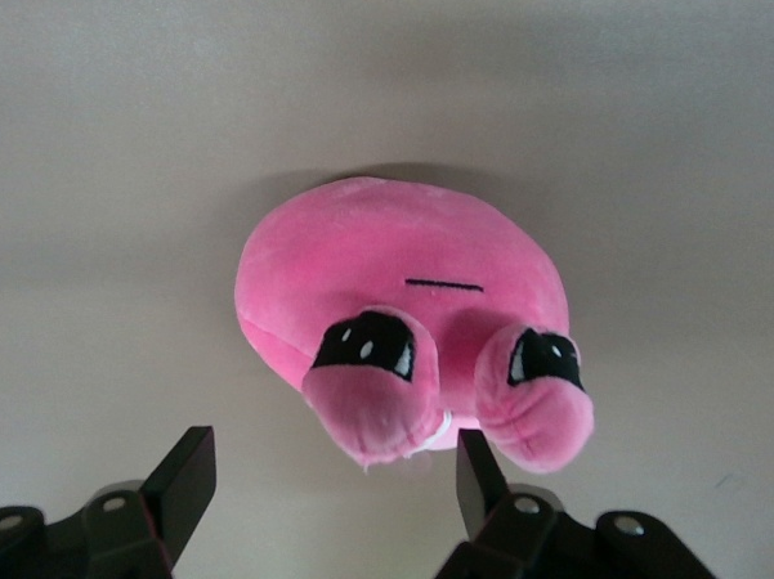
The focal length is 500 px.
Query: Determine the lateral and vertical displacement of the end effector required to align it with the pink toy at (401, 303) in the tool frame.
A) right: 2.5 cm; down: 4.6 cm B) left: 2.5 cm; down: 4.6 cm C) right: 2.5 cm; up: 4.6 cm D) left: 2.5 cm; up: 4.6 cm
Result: C) right: 2.5 cm; up: 4.6 cm
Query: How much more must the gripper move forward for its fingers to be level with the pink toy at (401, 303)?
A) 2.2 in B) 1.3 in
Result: A) 2.2 in
